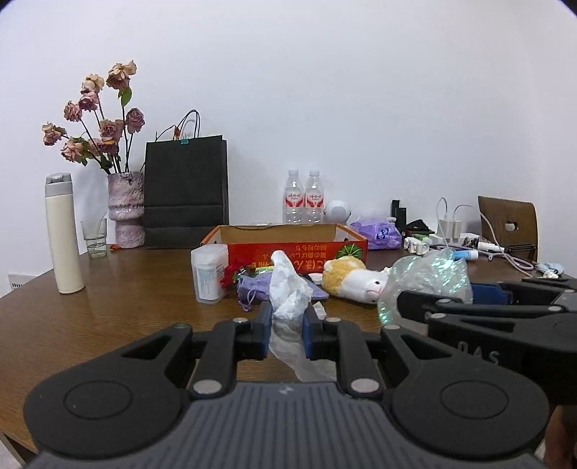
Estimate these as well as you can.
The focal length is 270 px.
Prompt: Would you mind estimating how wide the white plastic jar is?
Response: ~5 centimeters

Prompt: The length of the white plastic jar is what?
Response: ~9 centimeters

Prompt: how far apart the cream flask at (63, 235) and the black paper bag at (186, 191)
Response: ~40 centimeters

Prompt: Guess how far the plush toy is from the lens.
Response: ~39 centimeters

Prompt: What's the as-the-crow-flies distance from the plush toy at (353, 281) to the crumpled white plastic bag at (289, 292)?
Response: ~27 centimeters

